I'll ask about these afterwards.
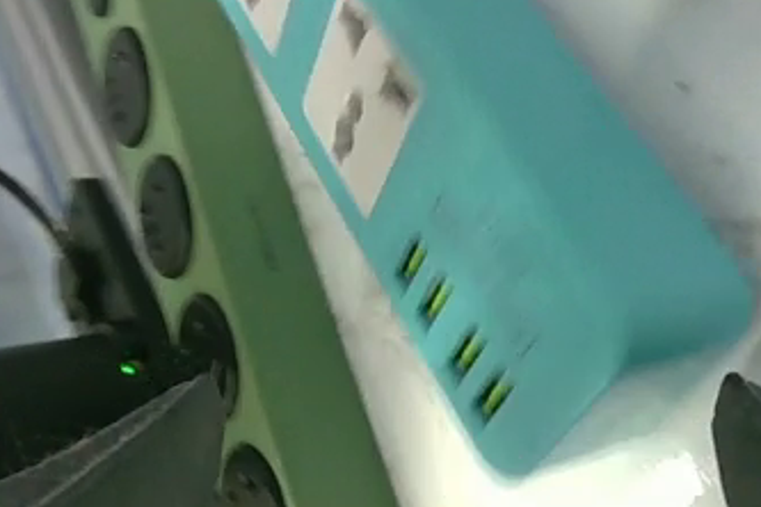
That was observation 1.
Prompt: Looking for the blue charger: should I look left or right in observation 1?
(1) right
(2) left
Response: (1)

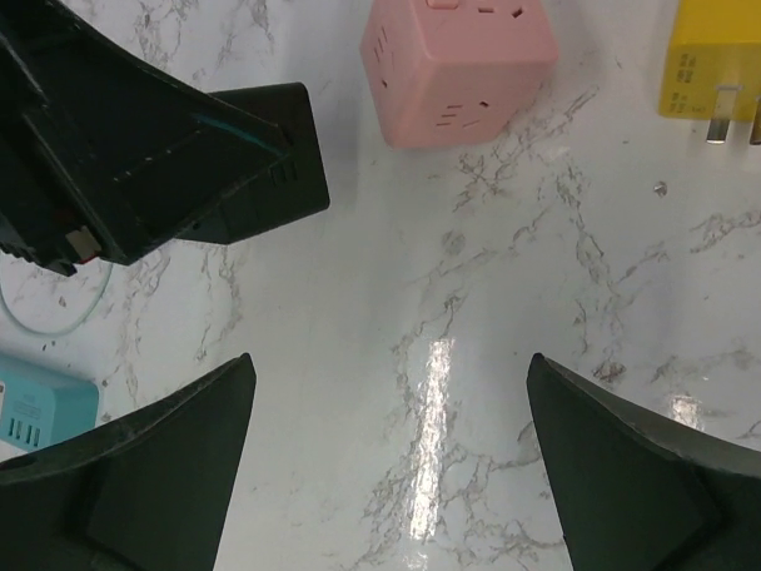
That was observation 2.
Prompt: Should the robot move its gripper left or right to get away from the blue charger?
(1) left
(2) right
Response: (2)

